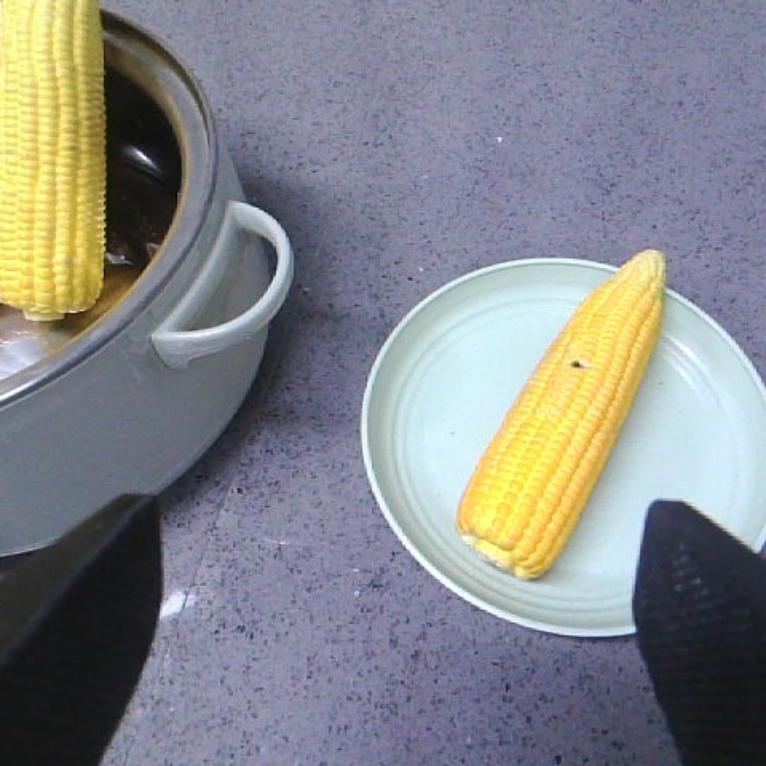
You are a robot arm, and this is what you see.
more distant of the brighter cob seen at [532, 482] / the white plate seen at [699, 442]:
white plate
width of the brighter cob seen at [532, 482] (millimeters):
46
